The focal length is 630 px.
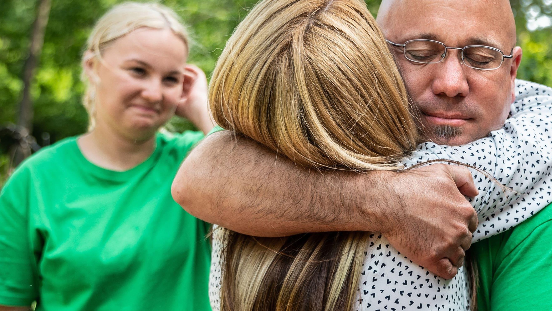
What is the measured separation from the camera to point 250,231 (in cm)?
121

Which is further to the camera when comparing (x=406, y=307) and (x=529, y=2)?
(x=529, y=2)

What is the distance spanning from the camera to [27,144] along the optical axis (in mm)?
4460

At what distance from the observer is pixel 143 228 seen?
1812mm

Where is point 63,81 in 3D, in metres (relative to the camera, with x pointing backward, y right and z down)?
(-16.56, -5.64, -1.97)

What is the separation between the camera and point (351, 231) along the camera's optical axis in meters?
1.19

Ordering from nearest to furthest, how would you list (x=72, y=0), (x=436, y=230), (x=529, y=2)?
(x=436, y=230) → (x=529, y=2) → (x=72, y=0)

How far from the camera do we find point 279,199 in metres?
1.18

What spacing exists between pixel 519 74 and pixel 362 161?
5126 millimetres

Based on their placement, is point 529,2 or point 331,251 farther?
point 529,2

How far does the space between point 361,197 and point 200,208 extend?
330 millimetres

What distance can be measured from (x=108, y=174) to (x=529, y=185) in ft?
3.95

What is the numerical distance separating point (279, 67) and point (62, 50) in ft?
39.7

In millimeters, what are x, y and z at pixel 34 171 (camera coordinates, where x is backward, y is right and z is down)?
(-1847, -718, 48)

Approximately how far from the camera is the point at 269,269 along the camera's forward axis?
3.96ft

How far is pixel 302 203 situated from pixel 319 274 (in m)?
0.14

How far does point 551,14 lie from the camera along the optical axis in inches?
325

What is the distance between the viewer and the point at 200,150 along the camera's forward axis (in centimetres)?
132

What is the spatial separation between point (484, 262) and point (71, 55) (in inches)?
478

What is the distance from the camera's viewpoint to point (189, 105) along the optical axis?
205cm

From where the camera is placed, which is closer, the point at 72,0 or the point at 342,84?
the point at 342,84

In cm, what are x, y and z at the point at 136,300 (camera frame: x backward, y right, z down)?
(-179, -40, 41)

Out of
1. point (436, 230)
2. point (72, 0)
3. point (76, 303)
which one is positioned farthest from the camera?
point (72, 0)
